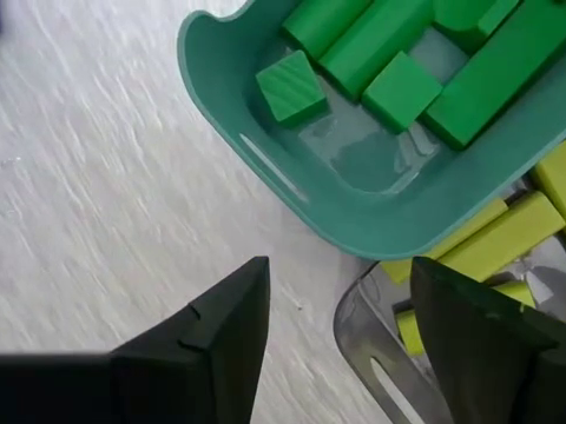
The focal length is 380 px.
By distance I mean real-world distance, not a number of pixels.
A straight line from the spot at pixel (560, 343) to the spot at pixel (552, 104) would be 6.0 inches long.
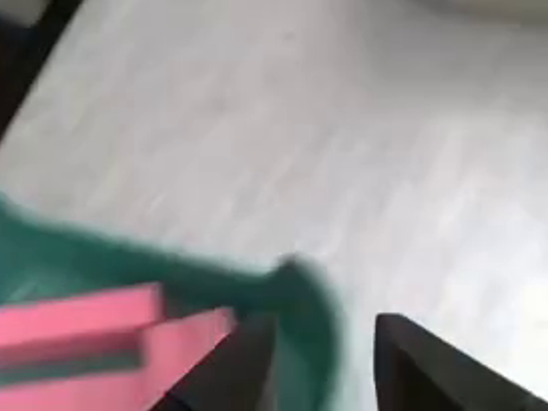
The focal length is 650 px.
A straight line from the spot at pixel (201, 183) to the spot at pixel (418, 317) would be 4.0 inches long.
